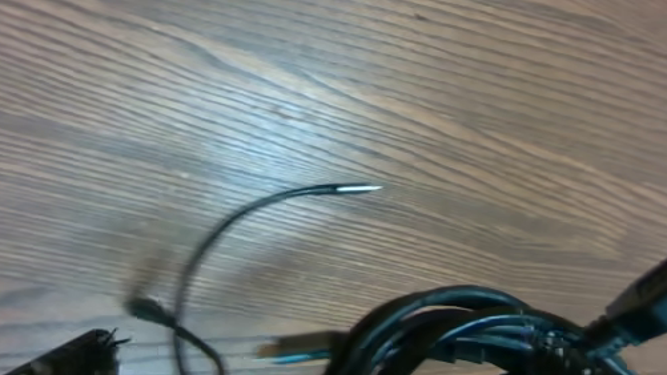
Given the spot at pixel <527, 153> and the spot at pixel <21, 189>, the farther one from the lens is the spot at pixel <527, 153>.
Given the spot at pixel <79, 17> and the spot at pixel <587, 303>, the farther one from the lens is the spot at pixel <587, 303>.
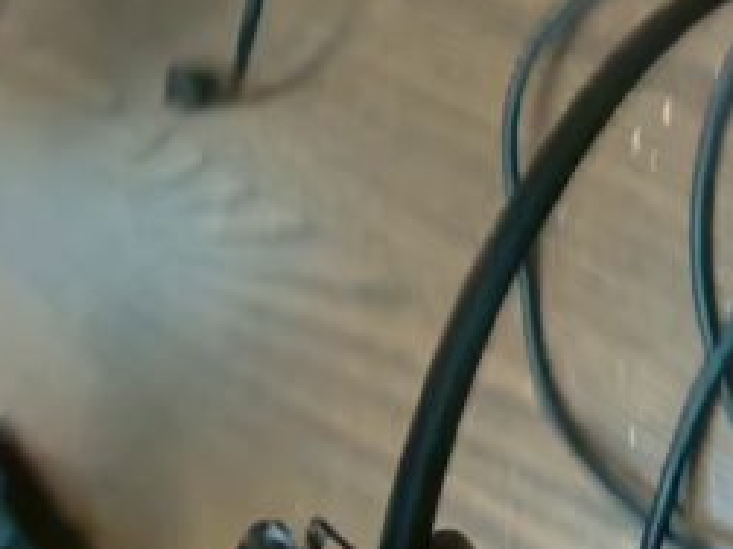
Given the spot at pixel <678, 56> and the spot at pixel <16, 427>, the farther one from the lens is the spot at pixel <16, 427>.
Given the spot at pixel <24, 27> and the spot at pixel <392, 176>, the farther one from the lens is the spot at pixel <24, 27>.
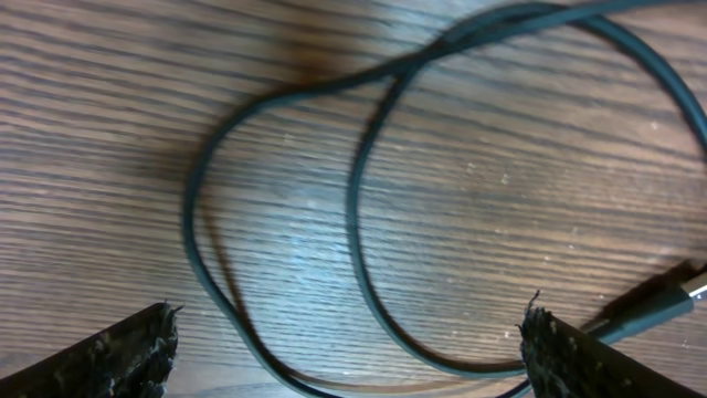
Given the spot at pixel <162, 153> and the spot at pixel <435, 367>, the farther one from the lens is the spot at pixel <435, 367>.
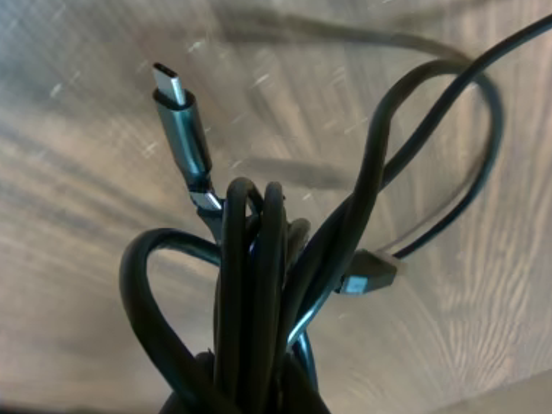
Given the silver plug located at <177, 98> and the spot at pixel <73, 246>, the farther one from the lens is the spot at pixel <73, 246>.
